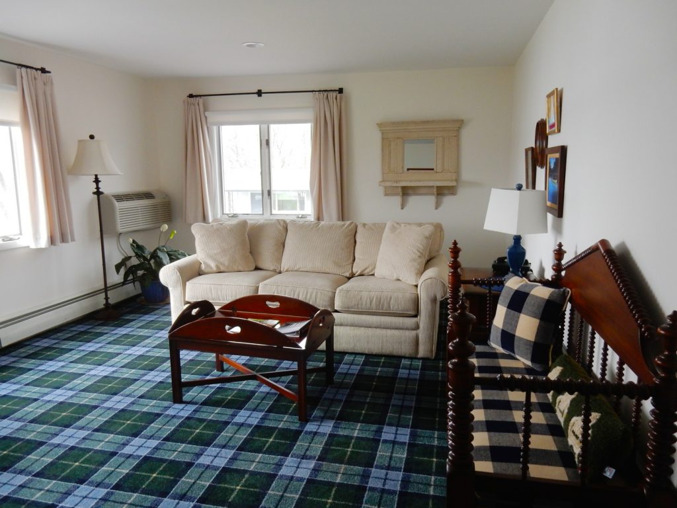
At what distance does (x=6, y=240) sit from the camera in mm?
4191

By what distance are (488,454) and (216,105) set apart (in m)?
5.17

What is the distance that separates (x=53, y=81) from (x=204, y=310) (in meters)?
2.71

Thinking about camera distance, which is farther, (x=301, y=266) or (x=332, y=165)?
(x=332, y=165)

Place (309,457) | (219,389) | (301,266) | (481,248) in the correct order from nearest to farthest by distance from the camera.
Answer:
(309,457) < (219,389) < (301,266) < (481,248)

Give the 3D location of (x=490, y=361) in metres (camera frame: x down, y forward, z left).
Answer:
(0.53, 2.49, -0.75)

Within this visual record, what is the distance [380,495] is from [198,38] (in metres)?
3.63

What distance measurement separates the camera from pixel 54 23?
365 cm

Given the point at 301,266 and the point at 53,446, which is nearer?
the point at 53,446

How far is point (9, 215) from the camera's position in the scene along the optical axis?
4305mm

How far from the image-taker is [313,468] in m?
2.38

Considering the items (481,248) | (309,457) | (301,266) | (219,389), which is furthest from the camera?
(481,248)

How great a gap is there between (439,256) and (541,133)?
123 centimetres

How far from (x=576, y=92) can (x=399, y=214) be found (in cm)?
305

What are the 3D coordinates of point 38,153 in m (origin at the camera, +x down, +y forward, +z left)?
(-0.83, 4.22, 2.50)

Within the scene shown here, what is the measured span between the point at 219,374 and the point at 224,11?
245 centimetres

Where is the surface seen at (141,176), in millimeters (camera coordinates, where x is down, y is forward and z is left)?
(-883, 5809, 2262)

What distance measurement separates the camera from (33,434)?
8.89 feet

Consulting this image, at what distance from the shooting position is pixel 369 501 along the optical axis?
214 centimetres

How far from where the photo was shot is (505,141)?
5.36 metres

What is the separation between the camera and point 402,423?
2.78 meters

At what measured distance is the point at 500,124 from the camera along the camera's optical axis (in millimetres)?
5332

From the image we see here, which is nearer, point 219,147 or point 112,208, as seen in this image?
point 112,208
